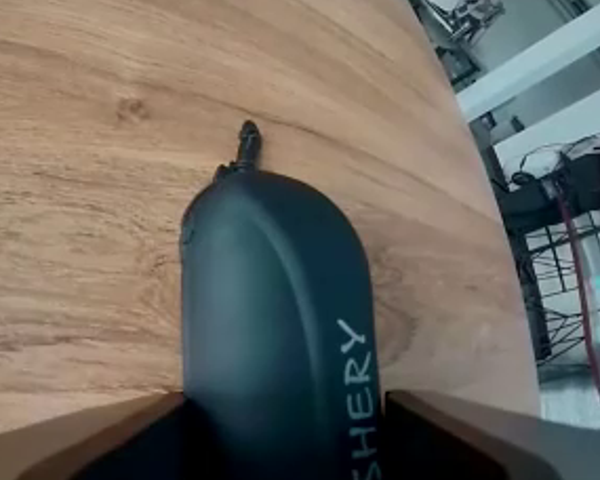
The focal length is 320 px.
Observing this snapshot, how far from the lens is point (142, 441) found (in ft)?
0.241

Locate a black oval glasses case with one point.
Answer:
(281, 382)

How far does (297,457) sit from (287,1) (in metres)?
0.337

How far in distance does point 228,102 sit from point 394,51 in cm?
31.0

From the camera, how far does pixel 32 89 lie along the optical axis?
10.5cm

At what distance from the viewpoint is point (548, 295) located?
2084 mm

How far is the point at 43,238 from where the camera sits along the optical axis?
9.6 cm

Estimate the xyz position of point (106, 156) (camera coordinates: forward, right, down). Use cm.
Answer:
(11.9, -8.2, -3.5)

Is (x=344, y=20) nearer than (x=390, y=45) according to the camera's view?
Yes

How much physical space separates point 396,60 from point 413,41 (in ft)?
0.459

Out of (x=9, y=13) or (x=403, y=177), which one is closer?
(x=9, y=13)

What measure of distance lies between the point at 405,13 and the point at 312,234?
609 millimetres

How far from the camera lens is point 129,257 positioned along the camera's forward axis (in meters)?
0.114

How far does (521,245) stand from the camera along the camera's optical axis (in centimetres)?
221.6

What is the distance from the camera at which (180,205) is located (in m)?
0.134

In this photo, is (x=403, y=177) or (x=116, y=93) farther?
(x=403, y=177)

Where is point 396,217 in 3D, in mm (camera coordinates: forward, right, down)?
(237, 73, -16)

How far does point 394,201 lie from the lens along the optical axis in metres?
0.242
